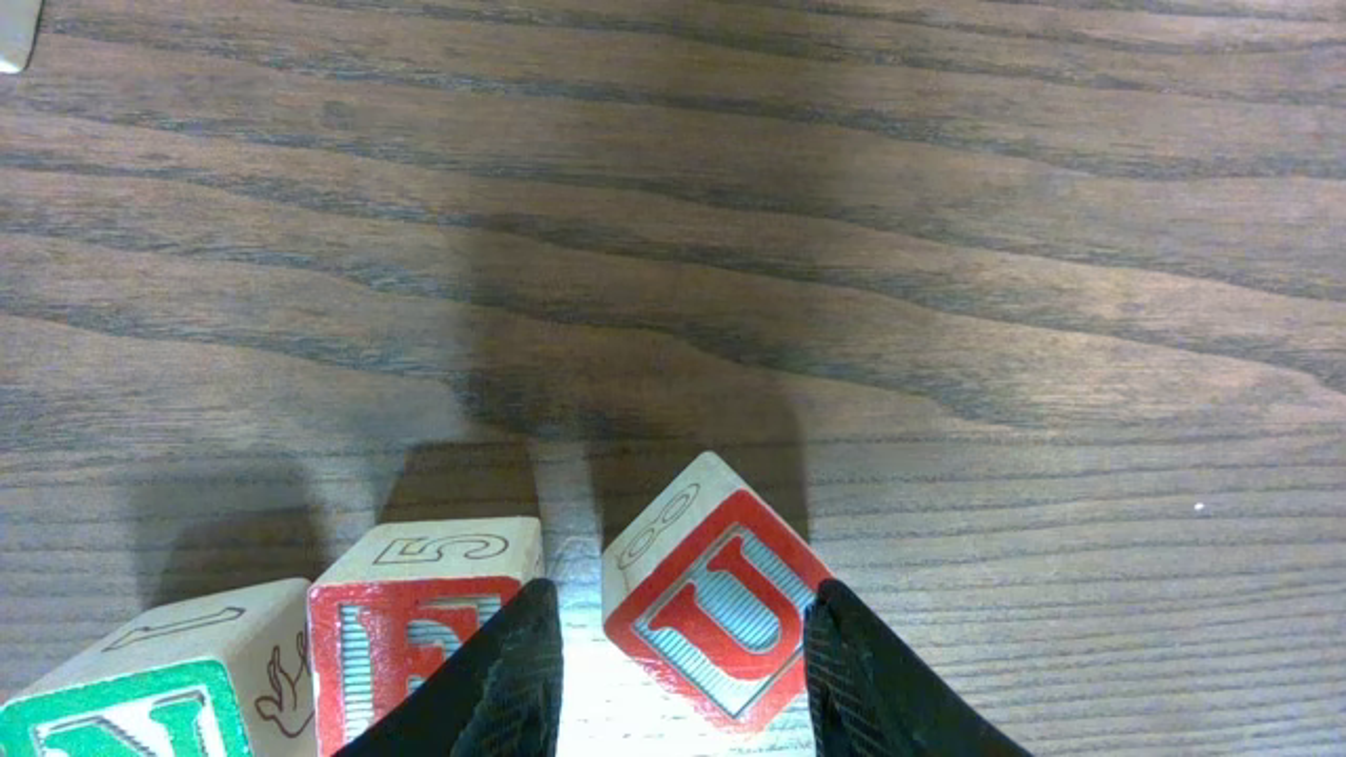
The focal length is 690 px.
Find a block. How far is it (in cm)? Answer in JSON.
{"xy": [711, 570], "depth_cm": 9.9}
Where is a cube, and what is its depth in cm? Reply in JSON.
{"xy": [427, 577], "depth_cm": 9.6}
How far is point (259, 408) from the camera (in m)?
0.119
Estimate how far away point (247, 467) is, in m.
0.119
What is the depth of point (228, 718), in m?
0.094
